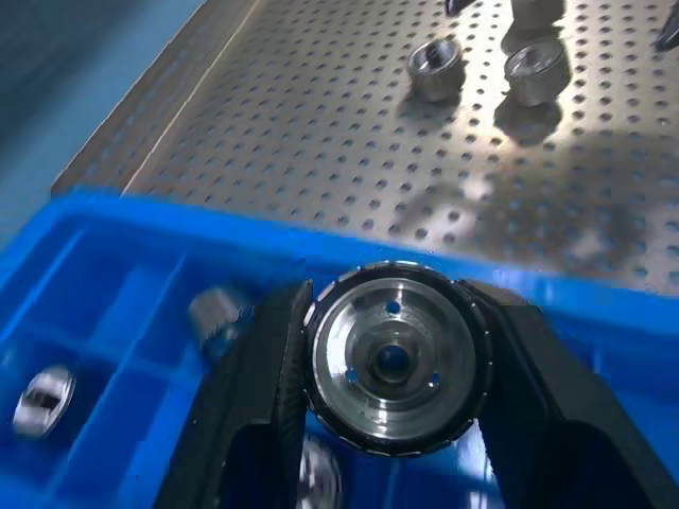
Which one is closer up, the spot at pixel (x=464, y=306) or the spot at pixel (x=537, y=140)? The spot at pixel (x=464, y=306) is nearer.
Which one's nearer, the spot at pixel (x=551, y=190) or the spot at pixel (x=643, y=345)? The spot at pixel (x=643, y=345) sits closer.
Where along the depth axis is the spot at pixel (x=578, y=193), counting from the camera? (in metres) It's about 0.226m away.
